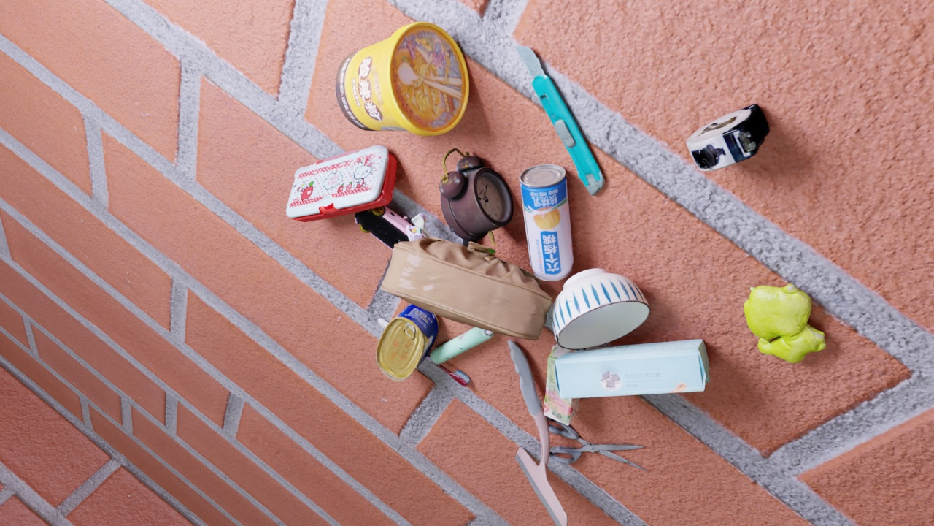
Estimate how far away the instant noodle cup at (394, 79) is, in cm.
75.5
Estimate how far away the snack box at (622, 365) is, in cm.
81.1
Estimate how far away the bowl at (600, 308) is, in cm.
80.7
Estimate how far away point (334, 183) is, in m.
0.910
